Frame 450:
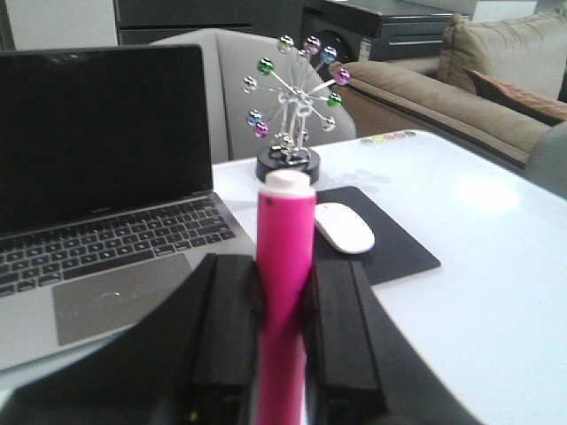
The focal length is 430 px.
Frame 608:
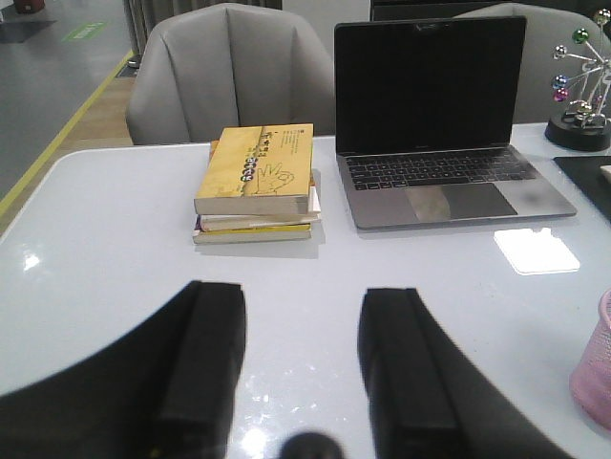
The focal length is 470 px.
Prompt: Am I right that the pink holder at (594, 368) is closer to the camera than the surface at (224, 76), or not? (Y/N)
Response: Y

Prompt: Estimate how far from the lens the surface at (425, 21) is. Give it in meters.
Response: 0.710

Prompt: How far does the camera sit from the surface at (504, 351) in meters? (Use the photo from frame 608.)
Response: 0.461

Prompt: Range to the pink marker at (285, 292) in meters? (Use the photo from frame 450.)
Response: 0.108

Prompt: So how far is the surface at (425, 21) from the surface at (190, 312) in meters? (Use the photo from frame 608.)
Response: 0.710

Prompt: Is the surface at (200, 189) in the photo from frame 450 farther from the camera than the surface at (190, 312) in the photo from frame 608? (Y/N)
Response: Y

